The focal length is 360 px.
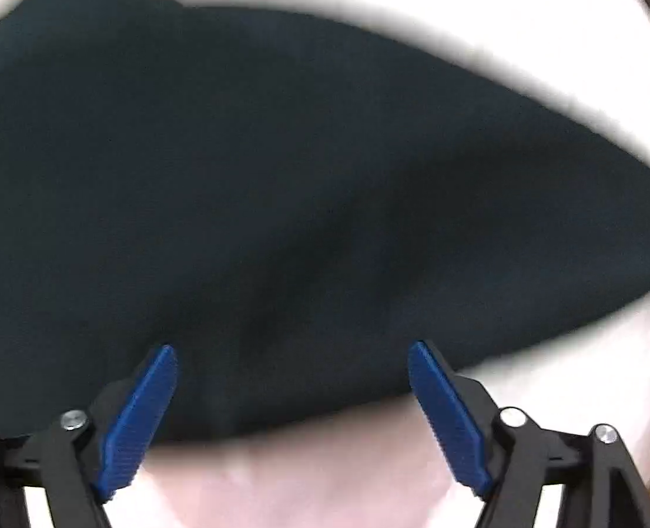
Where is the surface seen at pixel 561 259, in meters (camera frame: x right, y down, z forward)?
(0.163, -0.002, 0.208)

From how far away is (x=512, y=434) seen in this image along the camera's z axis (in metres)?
0.072

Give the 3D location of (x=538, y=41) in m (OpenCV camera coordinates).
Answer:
(0.210, -0.208, 0.249)

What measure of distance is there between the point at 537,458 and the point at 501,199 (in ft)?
0.515

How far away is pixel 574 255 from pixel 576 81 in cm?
19.6

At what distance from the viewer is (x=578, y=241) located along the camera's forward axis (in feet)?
0.699

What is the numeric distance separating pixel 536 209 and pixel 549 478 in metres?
0.172

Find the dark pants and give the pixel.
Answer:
[237,198]

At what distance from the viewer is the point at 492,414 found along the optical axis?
0.082 meters

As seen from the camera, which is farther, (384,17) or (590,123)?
(590,123)

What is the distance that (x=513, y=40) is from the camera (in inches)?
9.20

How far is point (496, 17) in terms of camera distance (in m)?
0.233

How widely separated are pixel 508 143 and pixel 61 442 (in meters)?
0.240

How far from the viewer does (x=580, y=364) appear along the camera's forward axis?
8.28 inches

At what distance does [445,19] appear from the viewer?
0.689ft

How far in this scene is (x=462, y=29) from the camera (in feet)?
0.701

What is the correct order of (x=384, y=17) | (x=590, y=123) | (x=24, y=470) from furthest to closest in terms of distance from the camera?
(x=590, y=123) → (x=384, y=17) → (x=24, y=470)
